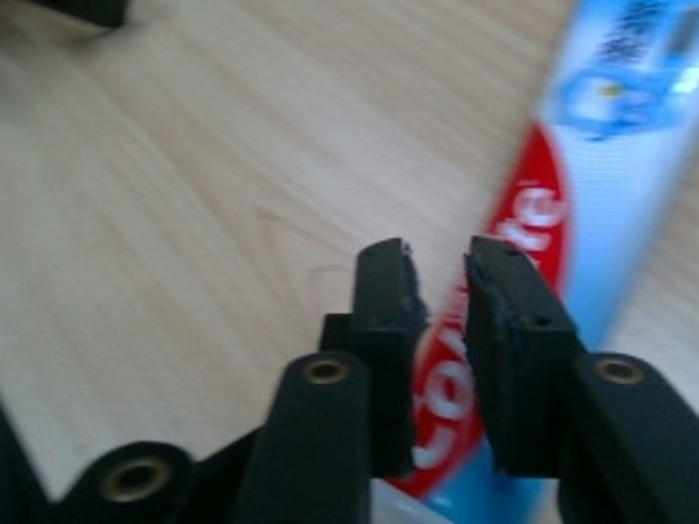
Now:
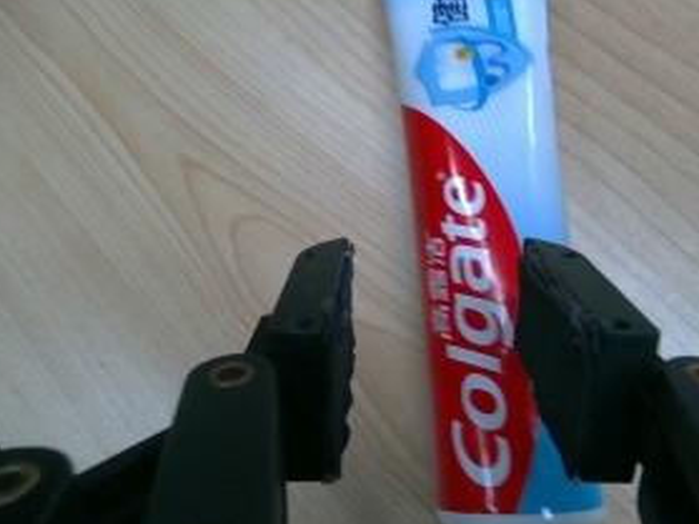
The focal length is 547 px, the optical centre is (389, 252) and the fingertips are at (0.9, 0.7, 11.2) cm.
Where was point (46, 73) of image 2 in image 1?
[131, 136]
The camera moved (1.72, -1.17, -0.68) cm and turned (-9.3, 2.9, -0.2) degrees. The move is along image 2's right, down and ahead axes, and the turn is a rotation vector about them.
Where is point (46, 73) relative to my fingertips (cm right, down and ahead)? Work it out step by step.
Match in image 1: (131, 136)
Lens distortion: small
Corrected for the turn = (131, 136) rotated by (9.3, -2.9, 0.2) degrees = (83, 33)
Shift in y = 33 − 73 = -40 px
Pixels from centre = 33 − 252 = -219 px
Depth = (focal length × move down − pixels from centre × move ahead) ÷ shift = (547 × (-1.17) − (-219) × (-0.68)) ÷ (-40) = (-639.99 − 148.92) ÷ (-40) = -788.91 ÷ (-40) = 19.7 cm
Right of the camera ≈ -12.5 cm
Down from the camera ≈ -6.5 cm
Offset = (right, down, depth) − fingertips = (-12.5, -6.5, 19.7) − (0.9, 0.7, 11.2) = (-13.4, -7.2, 8.5) cm
Is that point where the fingertips would close? no
